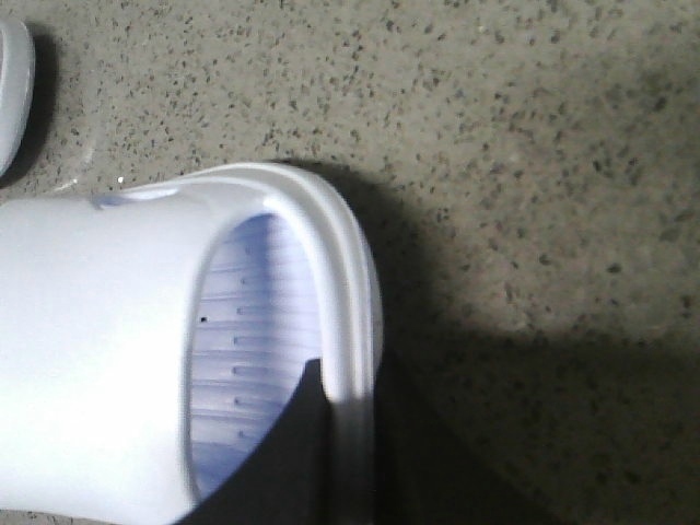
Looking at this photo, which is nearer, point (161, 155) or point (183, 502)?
point (183, 502)

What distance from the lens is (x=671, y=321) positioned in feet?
0.343

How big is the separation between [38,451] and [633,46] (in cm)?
15.6

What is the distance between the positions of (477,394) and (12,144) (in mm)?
232

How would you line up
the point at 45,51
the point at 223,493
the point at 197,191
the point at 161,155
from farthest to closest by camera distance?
the point at 45,51 > the point at 161,155 > the point at 197,191 > the point at 223,493

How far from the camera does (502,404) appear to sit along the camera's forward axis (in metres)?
0.121

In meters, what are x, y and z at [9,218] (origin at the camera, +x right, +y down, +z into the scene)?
(-0.093, -0.009, 0.146)

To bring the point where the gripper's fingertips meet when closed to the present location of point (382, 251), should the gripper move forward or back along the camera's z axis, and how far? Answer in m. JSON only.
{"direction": "forward", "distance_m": 0.025}

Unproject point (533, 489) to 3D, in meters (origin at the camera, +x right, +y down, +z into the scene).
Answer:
(0.038, 0.051, 0.116)

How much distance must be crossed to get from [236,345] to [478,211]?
0.074 m

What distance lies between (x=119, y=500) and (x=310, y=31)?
135 millimetres

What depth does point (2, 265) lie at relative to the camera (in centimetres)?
13.5

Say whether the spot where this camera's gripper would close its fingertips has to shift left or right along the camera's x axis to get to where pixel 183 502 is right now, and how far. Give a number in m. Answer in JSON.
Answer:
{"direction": "left", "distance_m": 0.036}

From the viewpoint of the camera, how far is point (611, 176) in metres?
0.113

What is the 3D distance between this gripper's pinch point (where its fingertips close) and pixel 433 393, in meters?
0.023

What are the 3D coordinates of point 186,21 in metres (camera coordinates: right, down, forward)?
(-0.062, -0.084, 0.198)

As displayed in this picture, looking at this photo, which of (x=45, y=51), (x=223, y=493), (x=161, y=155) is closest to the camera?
(x=223, y=493)

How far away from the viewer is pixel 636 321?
0.354ft

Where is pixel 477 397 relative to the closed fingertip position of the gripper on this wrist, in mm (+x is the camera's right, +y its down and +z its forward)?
(28, 2, 7)

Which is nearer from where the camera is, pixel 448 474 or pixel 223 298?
pixel 448 474

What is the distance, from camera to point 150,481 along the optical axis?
0.369 ft

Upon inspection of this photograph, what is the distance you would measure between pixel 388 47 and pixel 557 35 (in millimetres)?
45

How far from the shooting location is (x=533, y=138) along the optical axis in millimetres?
123

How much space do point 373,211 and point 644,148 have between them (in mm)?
65

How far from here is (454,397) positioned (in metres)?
0.128

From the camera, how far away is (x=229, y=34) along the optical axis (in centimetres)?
18.4

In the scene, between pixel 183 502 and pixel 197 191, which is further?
pixel 197 191
